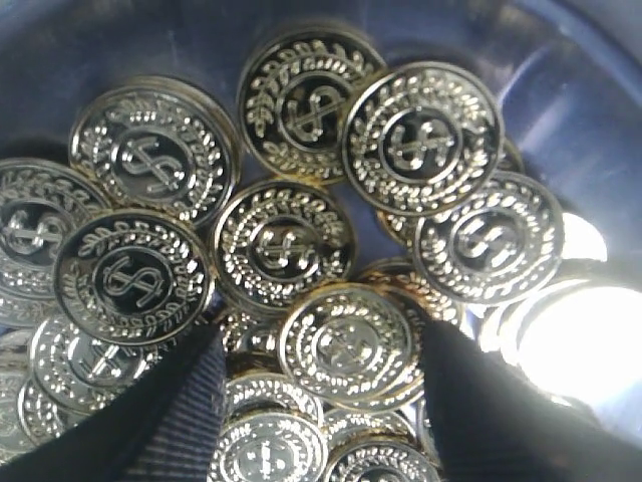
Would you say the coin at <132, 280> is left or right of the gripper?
left
